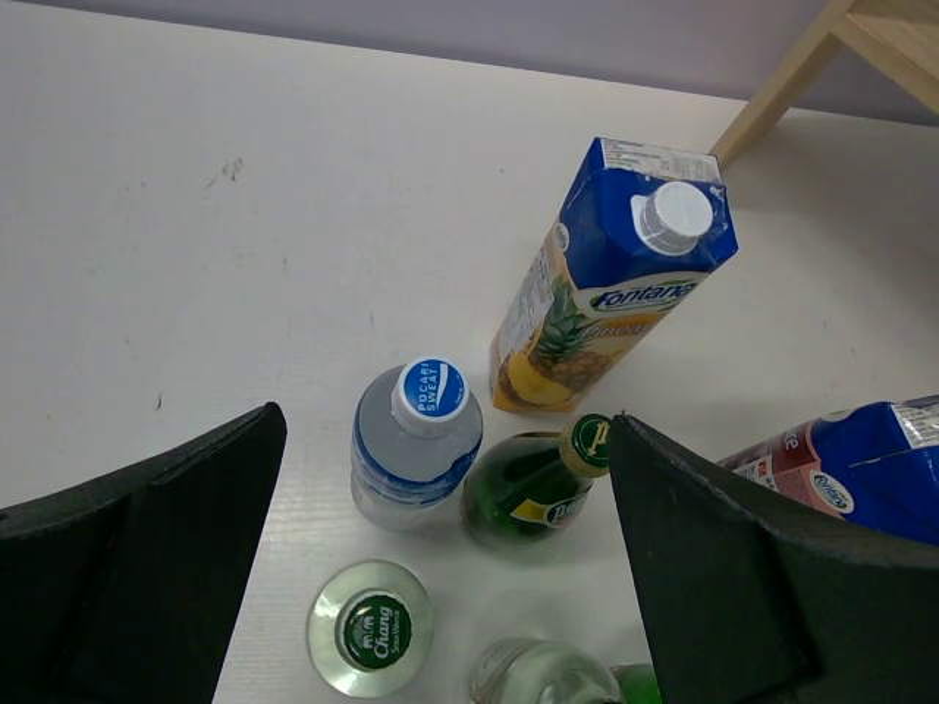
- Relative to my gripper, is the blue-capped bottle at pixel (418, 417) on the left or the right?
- Left, no doubt.
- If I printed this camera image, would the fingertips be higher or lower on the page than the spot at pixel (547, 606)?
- The fingertips are higher in the camera image.
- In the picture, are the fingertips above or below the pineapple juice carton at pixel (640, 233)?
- The fingertips appear below the pineapple juice carton at pixel (640, 233) in the picture.
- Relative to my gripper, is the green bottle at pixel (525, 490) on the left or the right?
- Right, no doubt.
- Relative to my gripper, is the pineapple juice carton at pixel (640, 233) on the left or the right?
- Right, no doubt.
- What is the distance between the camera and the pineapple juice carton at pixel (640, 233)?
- The camera is 260 mm from the pineapple juice carton at pixel (640, 233).
